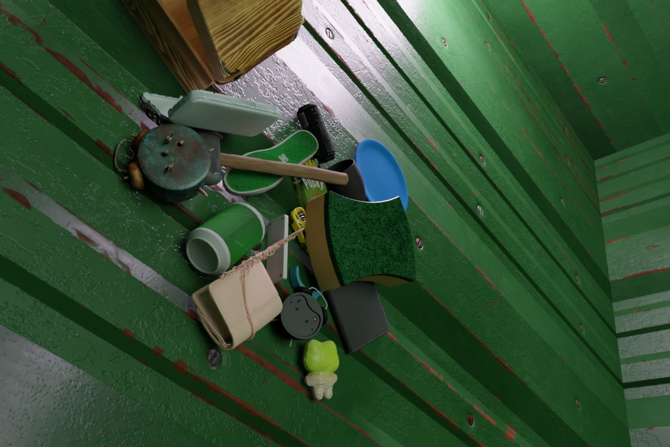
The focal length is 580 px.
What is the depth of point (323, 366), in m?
1.102
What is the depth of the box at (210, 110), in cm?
105.3
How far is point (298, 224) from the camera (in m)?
1.216
